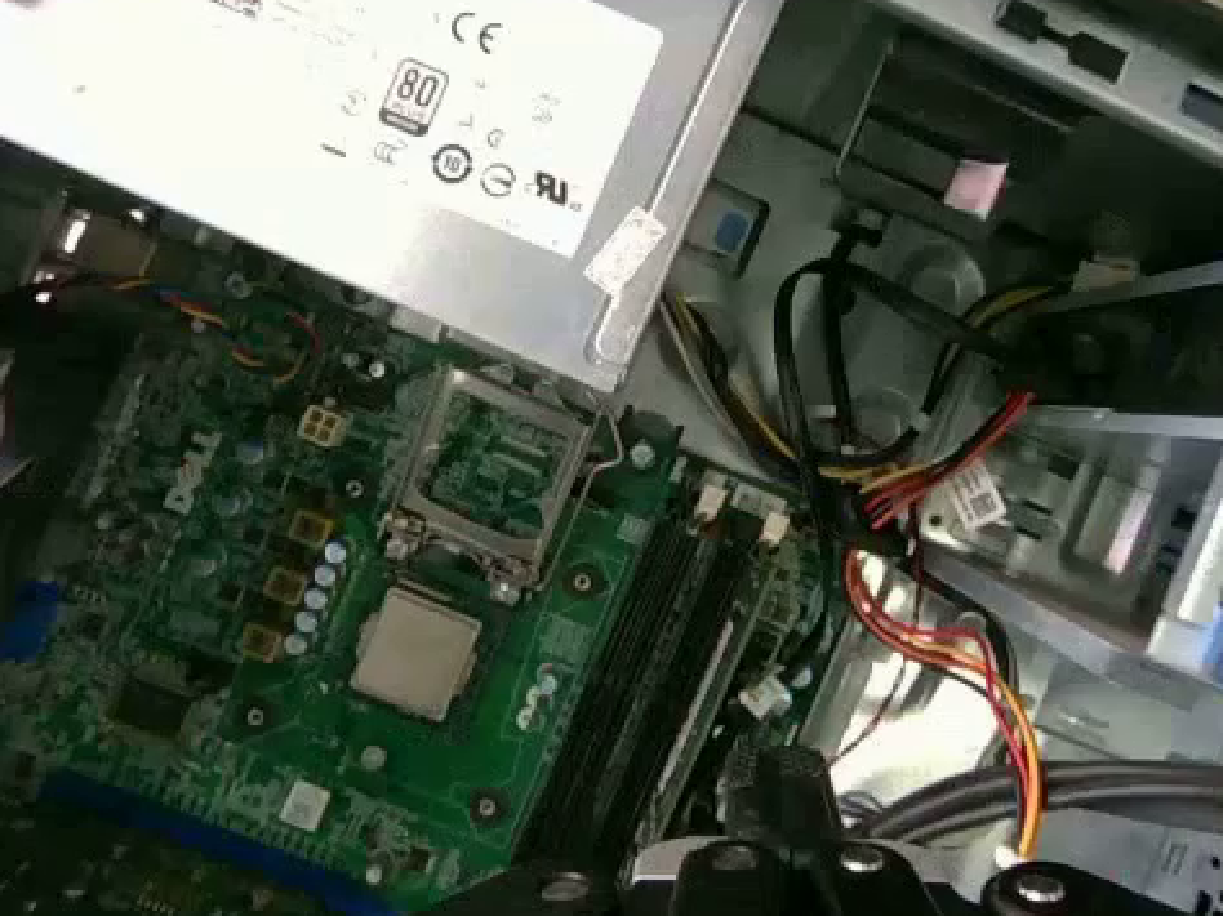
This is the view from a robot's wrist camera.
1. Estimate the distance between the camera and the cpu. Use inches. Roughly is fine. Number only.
12
